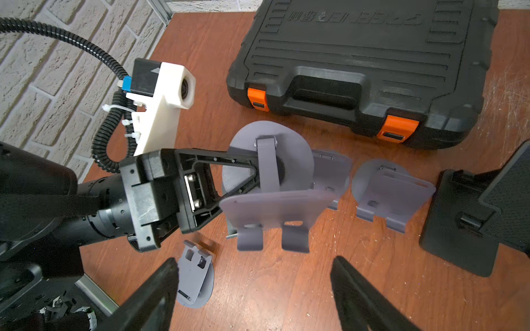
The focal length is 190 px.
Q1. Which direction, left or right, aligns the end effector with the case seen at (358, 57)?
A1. right

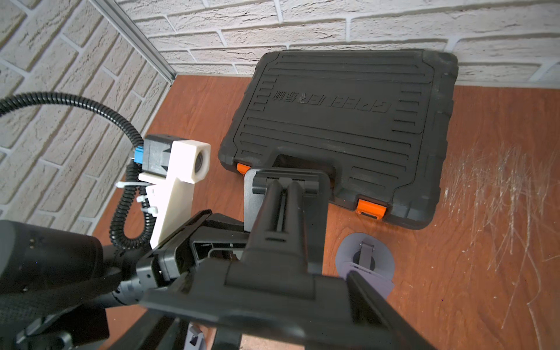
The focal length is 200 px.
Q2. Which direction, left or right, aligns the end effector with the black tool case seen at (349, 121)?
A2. right

